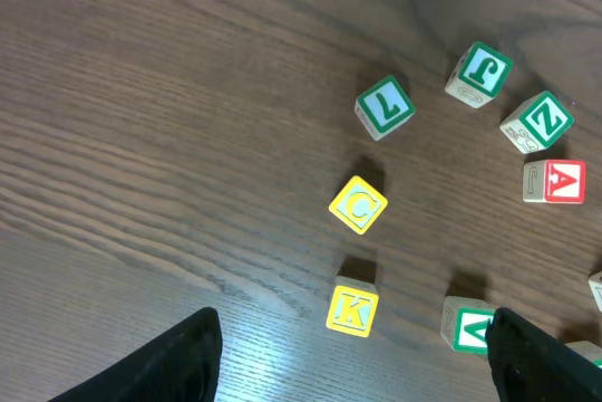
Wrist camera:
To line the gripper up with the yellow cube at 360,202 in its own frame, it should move 0.6 centimetres right and 3.6 centimetres down.
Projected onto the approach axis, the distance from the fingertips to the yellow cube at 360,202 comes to 14.8 centimetres.
